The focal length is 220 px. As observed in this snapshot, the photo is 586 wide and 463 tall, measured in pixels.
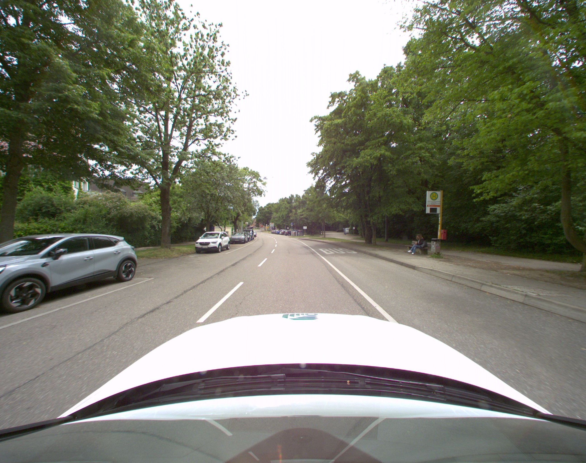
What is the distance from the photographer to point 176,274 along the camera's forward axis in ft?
26.9

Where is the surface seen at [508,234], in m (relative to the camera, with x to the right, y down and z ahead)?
(13.27, 0.29, 13.79)

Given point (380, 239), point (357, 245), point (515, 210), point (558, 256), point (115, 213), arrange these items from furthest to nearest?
1. point (380, 239)
2. point (357, 245)
3. point (115, 213)
4. point (515, 210)
5. point (558, 256)

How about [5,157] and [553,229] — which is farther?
[553,229]

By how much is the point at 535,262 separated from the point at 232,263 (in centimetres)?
1362

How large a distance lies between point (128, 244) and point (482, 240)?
2521cm

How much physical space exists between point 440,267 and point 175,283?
8.87 metres

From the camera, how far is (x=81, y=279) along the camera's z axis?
18.4 ft

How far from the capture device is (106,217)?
15.2m

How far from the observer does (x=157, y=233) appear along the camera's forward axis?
19.9 meters

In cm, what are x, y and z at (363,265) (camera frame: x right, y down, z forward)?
(289, 151, 960)

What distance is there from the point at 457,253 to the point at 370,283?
10205 mm

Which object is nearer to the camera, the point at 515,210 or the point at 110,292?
the point at 110,292

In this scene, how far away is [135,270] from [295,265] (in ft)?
19.5

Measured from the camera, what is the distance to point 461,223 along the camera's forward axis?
1734cm

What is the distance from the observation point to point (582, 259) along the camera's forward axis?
262 inches

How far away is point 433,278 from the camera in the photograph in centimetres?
684

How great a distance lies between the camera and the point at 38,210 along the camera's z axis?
522 inches

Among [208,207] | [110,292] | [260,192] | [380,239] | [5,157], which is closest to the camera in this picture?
[110,292]

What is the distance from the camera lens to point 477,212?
54.6 ft

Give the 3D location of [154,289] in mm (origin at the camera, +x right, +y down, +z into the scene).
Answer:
(-3920, 1612, 6034)

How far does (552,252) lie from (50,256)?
788 inches

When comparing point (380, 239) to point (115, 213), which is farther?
point (380, 239)
